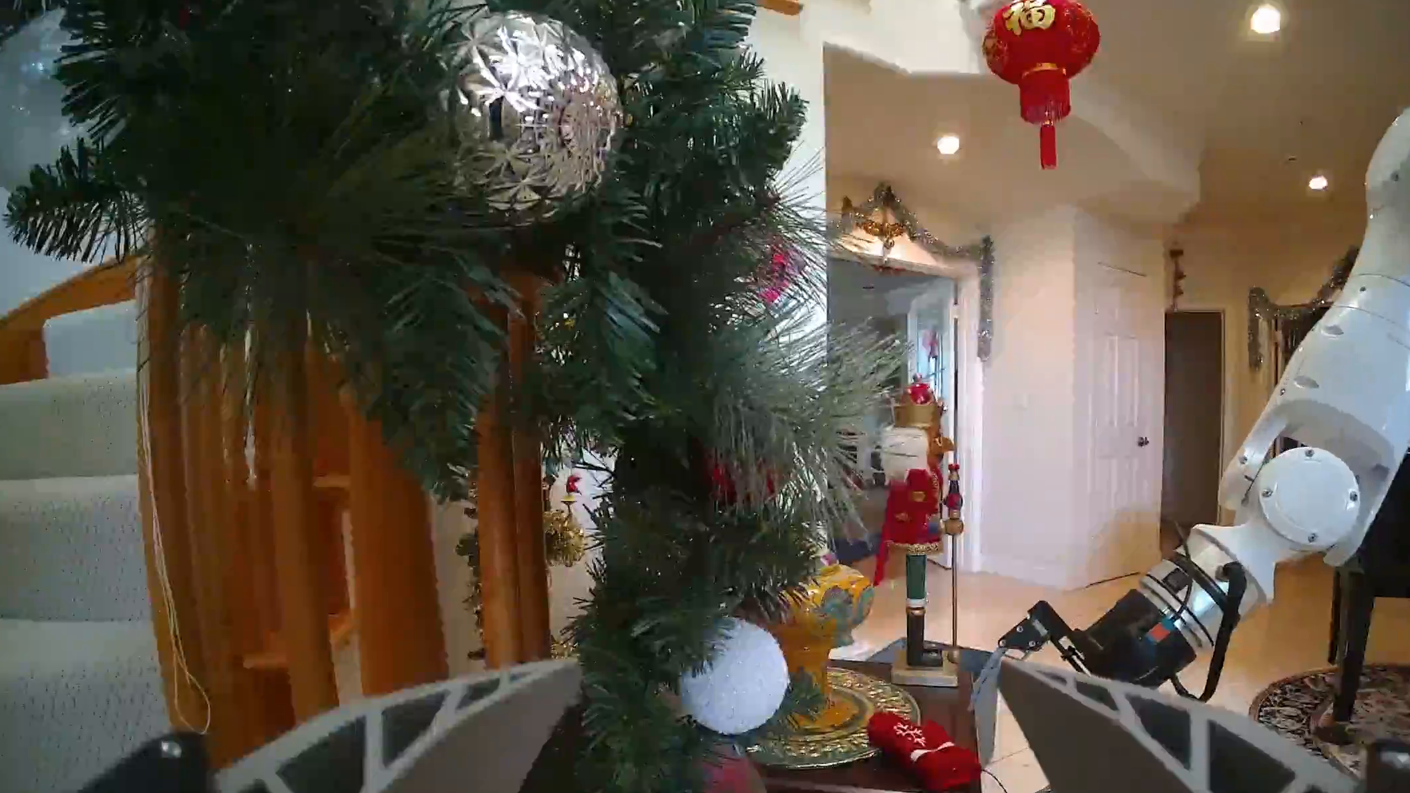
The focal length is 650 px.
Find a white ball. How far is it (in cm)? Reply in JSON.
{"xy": [737, 690], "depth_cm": 37.9}
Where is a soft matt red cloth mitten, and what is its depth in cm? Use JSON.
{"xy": [939, 763], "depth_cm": 55.3}
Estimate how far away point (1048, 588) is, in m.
3.820
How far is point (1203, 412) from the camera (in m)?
4.680
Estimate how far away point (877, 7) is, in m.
2.200
